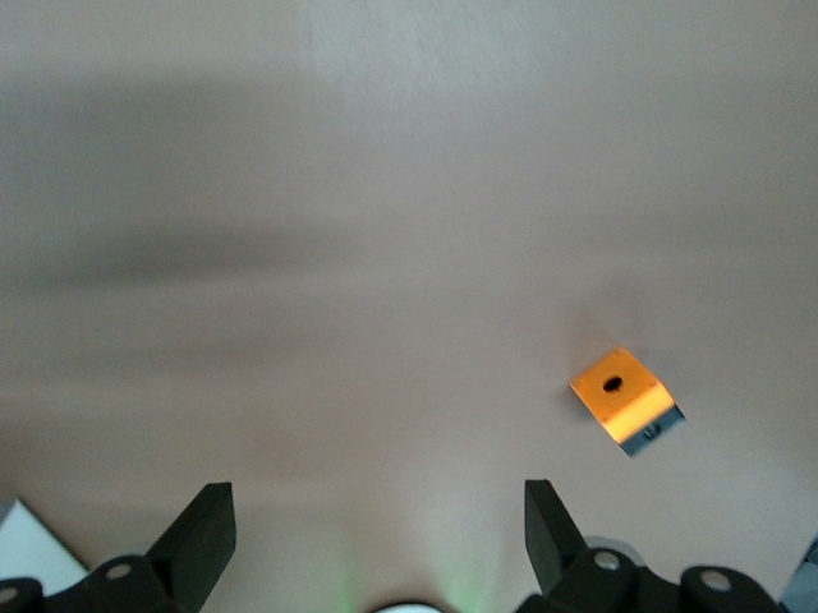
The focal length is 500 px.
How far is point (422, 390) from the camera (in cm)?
52.4
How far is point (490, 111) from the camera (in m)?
0.41
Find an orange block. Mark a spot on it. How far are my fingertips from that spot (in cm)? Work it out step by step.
Where the fingertips would meet: pixel (379, 488), depth ≈ 16.4 cm
Orange block: pixel (623, 399), depth ≈ 49.9 cm
Forward = object depth − fingertip depth = 49.9 − 16.4 = 33.5 cm
Right of the fingertips ≈ 22.5 cm
Down from the fingertips ≈ 3.2 cm
Total distance = √(forward² + right² + down²) = √(33.5² + 22.5² + 3.2²) = 40.5 cm
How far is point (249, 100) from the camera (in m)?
0.38
